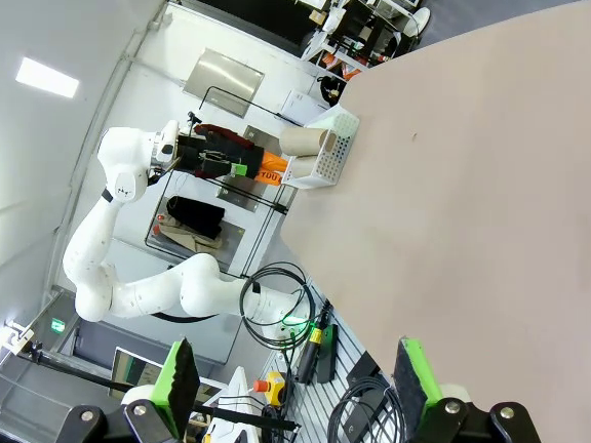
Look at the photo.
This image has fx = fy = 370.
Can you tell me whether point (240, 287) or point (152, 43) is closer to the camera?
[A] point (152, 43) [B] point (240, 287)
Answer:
[B] point (240, 287)
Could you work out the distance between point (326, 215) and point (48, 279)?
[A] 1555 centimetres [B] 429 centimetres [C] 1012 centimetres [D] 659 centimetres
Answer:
[B] 429 centimetres
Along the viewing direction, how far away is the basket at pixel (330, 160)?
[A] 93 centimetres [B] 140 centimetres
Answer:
[A] 93 centimetres
